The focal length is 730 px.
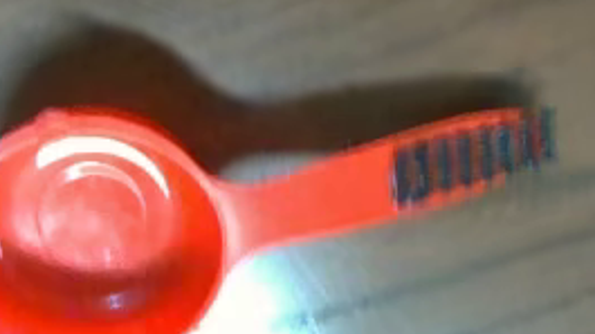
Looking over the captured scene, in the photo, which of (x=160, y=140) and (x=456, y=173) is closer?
(x=160, y=140)

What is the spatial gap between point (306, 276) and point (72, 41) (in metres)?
0.092

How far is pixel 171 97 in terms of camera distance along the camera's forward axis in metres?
0.195

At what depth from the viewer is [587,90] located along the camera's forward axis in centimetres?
21.1

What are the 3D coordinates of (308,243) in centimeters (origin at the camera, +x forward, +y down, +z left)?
(21.1, 2.1, -0.3)

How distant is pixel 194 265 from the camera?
0.603ft

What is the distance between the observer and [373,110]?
8.02 inches

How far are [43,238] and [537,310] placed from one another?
0.146 metres

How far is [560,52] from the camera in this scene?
0.677 ft

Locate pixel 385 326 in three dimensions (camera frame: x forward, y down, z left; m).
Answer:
(0.221, 0.047, -0.026)

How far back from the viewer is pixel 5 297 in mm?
183

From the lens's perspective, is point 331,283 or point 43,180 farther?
point 331,283

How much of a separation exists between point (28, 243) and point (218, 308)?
0.056 metres

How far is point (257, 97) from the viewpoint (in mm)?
198

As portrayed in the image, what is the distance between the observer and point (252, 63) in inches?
7.70

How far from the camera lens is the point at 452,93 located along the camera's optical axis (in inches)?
8.09

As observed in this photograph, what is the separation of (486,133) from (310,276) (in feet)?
0.212

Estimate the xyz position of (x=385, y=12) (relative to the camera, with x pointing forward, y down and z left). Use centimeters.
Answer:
(19.7, -4.3, -2.4)

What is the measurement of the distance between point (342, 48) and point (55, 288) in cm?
9.8

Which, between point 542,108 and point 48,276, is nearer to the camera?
point 48,276

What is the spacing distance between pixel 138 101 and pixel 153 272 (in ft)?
0.147
